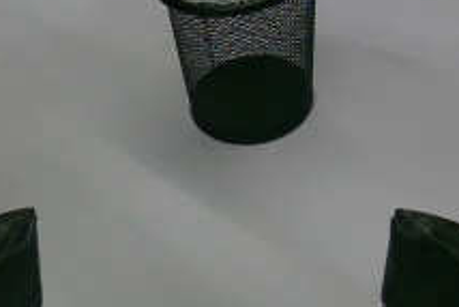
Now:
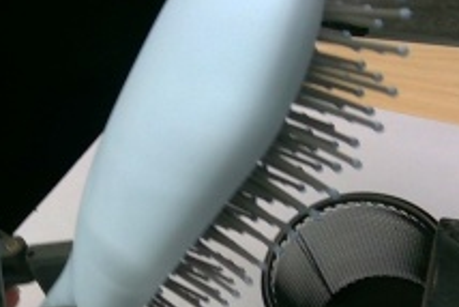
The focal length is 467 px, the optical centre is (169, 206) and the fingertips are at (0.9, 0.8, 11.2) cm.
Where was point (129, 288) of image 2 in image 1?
out of view
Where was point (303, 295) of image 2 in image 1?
[187, 55]
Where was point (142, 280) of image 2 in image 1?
out of view
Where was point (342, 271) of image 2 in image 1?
[226, 45]
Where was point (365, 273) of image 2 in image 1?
[248, 51]
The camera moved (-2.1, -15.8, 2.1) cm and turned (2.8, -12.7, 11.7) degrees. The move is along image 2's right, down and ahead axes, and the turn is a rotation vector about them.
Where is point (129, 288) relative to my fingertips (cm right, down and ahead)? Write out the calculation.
In image 1: out of view, so can't triangulate
Depth ≈ 12.1 cm
Right of the camera = (x - centre x) * depth / focal length = (129 - 169) * 12.1 / 467 = -1.0 cm
Down from the camera = (y - centre y) * depth / focal length = (288 - 206) * 12.1 / 467 = 2.1 cm
Offset = (right, down, depth) - fingertips = (-1.0, 2.1, 12.1) - (0.9, 0.8, 11.2) = (-1.9, 1.3, 0.9) cm
Between the fingers? maybe
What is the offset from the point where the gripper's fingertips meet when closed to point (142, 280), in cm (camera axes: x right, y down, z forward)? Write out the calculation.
In image 1: out of view, so can't triangulate
Depth ≈ 11.9 cm
Right of the camera = (x - centre x) * depth / focal length = (142 - 169) * 11.9 / 467 = -0.7 cm
Down from the camera = (y - centre y) * depth / focal length = (280 - 206) * 11.9 / 467 = 1.9 cm
Offset = (right, down, depth) - fingertips = (-0.7, 1.9, 11.9) - (0.9, 0.8, 11.2) = (-1.6, 1.1, 0.7) cm
Between the fingers? maybe
